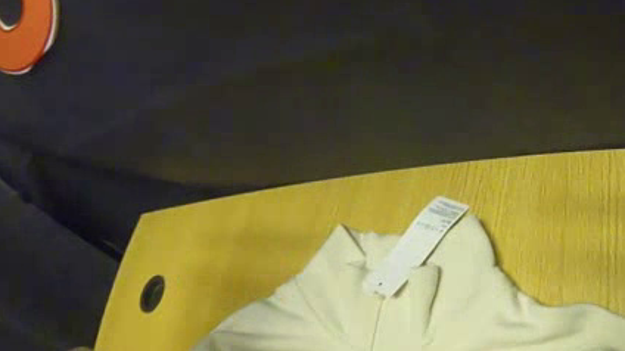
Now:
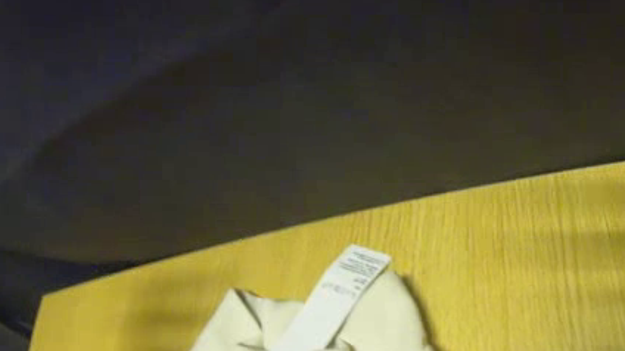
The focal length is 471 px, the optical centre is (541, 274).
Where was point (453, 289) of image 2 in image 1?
[518, 228]
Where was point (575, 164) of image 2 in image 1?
[621, 145]
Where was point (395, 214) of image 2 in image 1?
[474, 169]
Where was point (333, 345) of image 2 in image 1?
[425, 265]
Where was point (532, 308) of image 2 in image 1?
[577, 248]
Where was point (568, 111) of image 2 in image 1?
[618, 106]
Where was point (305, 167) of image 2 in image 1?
[412, 131]
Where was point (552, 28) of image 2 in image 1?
[609, 48]
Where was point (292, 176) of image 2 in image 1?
[400, 137]
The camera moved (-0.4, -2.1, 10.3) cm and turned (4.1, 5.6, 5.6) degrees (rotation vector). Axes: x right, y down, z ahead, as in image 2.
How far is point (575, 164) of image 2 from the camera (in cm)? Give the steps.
In image 1: (621, 145)
Lens distortion: too large to triangulate
Depth ≈ 33.0 cm
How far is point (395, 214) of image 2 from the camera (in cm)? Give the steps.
In image 1: (474, 169)
Lens distortion: too large to triangulate
Depth ≈ 32.8 cm
